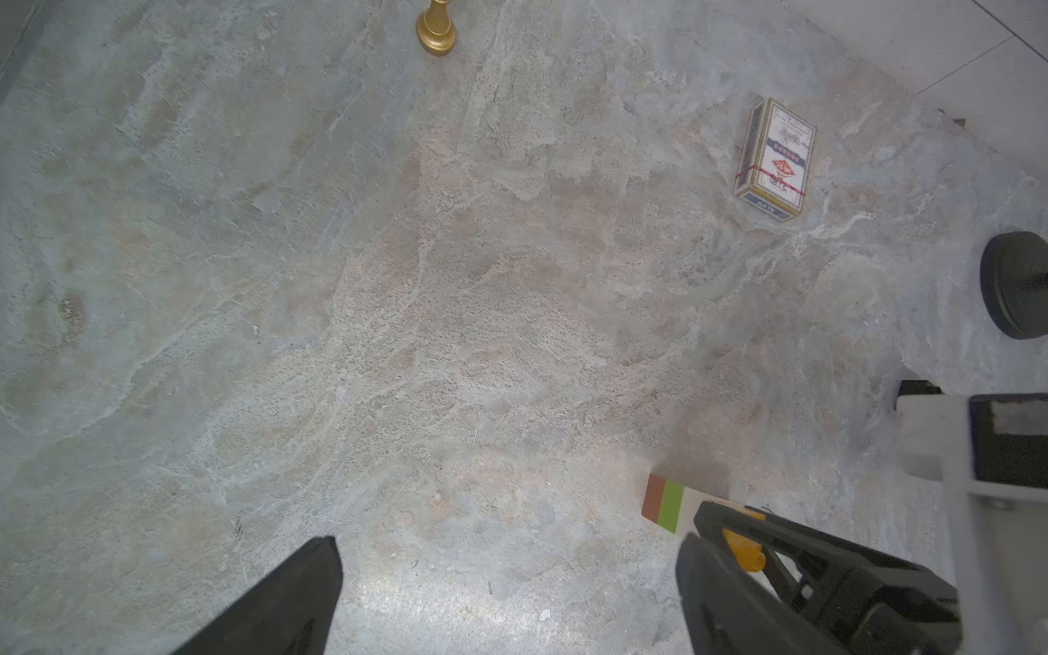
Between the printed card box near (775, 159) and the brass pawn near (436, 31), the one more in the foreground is the brass pawn.
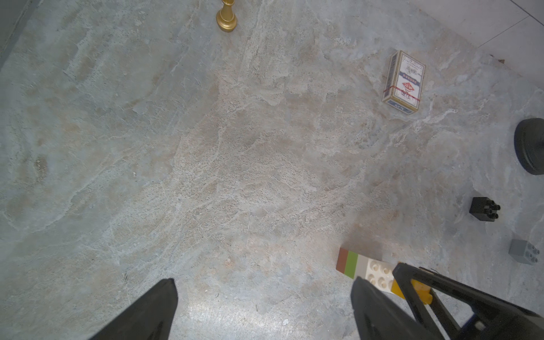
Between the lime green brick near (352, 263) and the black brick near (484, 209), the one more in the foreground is the lime green brick.
